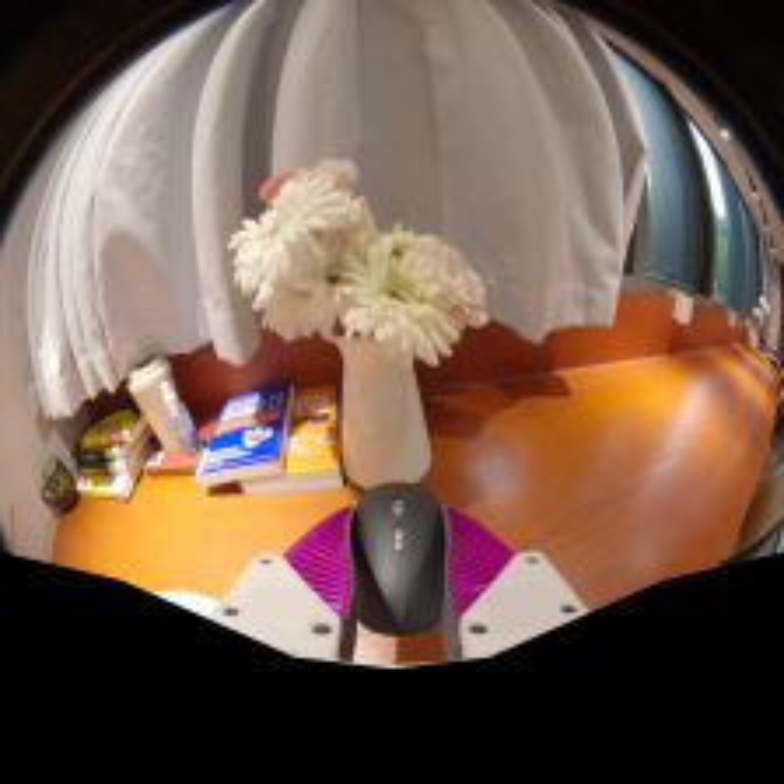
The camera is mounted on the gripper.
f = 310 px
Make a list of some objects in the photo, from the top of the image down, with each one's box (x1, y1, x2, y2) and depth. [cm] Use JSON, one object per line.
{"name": "pink flower", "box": [259, 172, 294, 206], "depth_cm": 23.7}
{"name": "white flower", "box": [340, 234, 462, 364], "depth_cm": 23.2}
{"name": "white vase", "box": [336, 340, 430, 490], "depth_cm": 35.8}
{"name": "blue book", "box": [196, 382, 294, 486], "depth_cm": 43.1}
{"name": "white bottle", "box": [161, 382, 200, 455], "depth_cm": 40.1}
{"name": "yellow book", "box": [242, 385, 343, 494], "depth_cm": 40.5}

